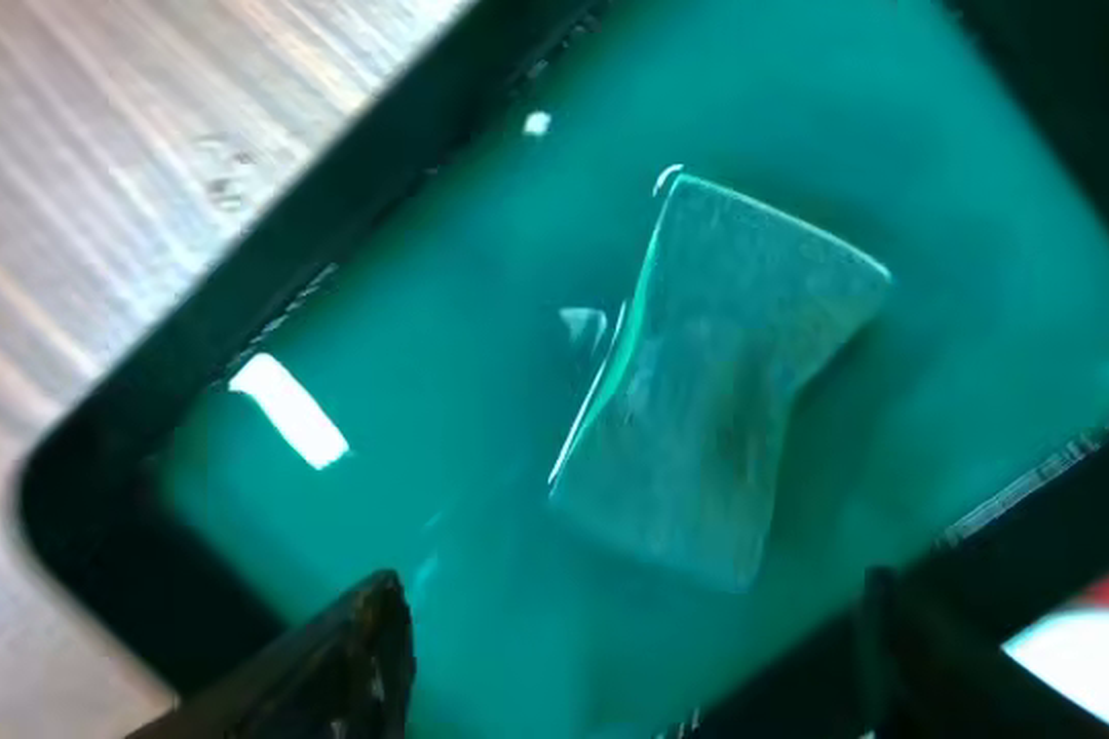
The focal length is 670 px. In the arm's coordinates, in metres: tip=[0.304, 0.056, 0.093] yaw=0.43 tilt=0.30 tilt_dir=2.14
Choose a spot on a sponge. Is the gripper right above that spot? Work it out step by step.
Sponge: pixel (719, 391)
Spot straight below the gripper: (644, 461)
Gap right in the image ≈ 0.018 m
Gap up in the image ≈ 0.018 m
Image right, in the arm's axes = (cos(yaw), sin(yaw)) = (cos(0.43), sin(0.43)) = (0.909, 0.417)
Image up, in the arm's axes = (-sin(yaw), cos(yaw)) = (-0.417, 0.909)
Move = gap right × image right + gap up × image up = 0.018 × (0.909, 0.417) + 0.018 × (-0.417, 0.909) = (0.009, 0.024) m
Target = tip + move = (0.304, 0.056) + (0.009, 0.024) = (0.313, 0.080) m
Distance to move = √(0.009² + 0.024²) = 0.026 m
Lined up (within 0.02 m)? 0.026 ≥ 0.02, so no
